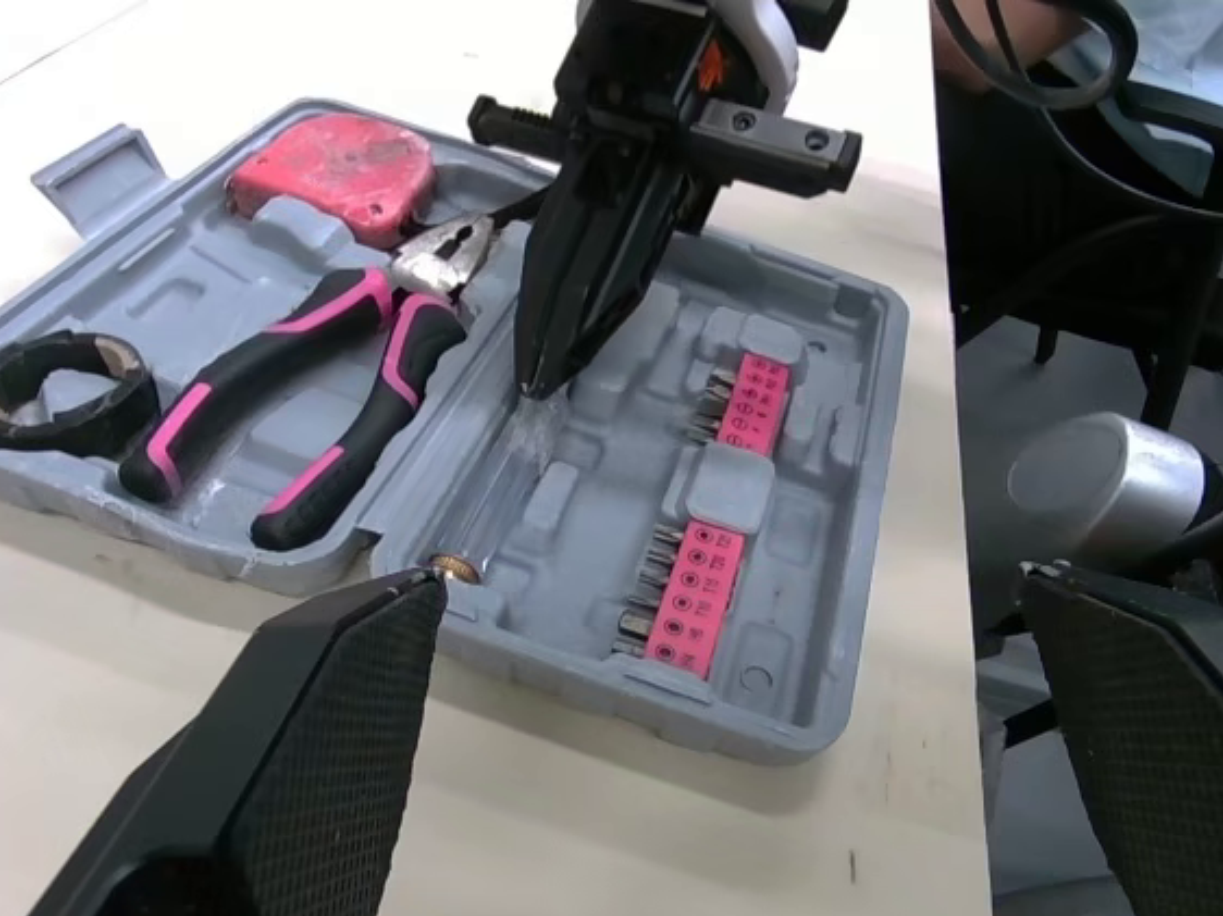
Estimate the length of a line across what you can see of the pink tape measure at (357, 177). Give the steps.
Real span ≈ 5.8 cm
Edges: (257, 154), (429, 195)
Apparent span = √((429 - 257)² + (195 - 154)²) = 177 px
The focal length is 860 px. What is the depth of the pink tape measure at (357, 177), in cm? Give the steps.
Distance = focal length × real span / apparent span = 860 × 5.8 / 177 = 28.2 cm
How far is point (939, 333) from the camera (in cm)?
32.9
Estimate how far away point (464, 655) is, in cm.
19.8
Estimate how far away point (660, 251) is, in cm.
23.8
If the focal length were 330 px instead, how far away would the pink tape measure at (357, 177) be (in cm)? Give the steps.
Distance = focal length × real span / apparent span = 330 × 5.8 / 177 = 10.8 cm
